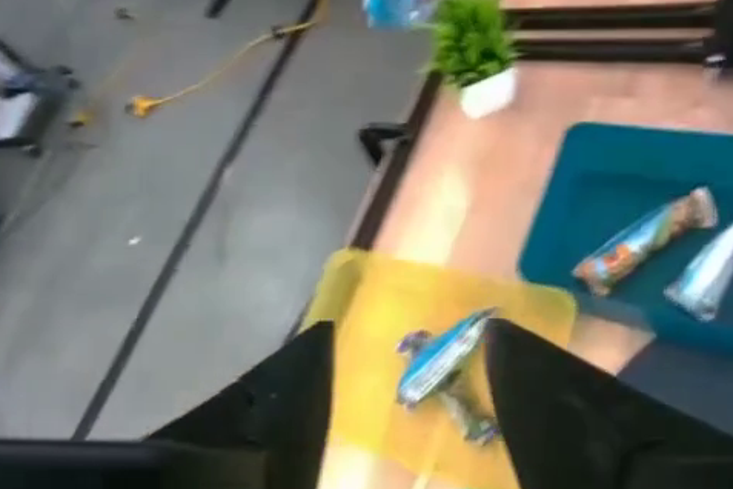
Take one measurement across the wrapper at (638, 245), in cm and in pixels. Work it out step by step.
True size ≈ 13.9 cm
Edge pixels: (584, 281), (712, 199)
Size in the image = √((712 − 584)² + (281 − 199)²) = 152 px
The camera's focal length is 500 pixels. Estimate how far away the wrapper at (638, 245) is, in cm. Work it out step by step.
Distance from the camera = focal length × true size / size in the image = 500 × 13.9 / 152 = 45.7 cm
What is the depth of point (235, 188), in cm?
207.5
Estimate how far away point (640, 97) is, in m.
0.568
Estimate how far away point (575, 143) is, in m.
0.521
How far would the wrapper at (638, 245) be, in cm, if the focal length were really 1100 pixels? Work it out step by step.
Distance from the camera = focal length × true size / size in the image = 1100 × 13.9 / 152 = 100.6 cm
